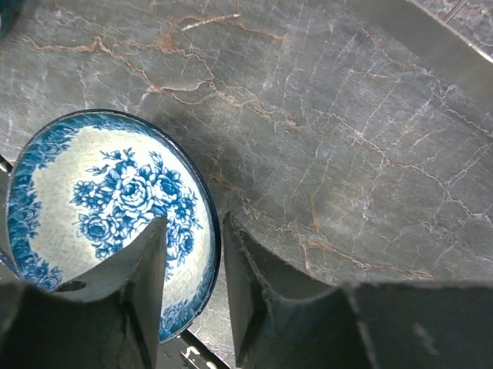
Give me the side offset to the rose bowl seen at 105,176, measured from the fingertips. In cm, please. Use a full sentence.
Compared with the fingertips, the rose bowl seen at 105,176 sits off to the side by 4.9 cm to the left.

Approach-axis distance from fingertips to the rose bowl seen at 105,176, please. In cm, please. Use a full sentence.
The forward offset of the rose bowl seen at 105,176 from the gripper's fingertips along the tool axis is 3.8 cm.

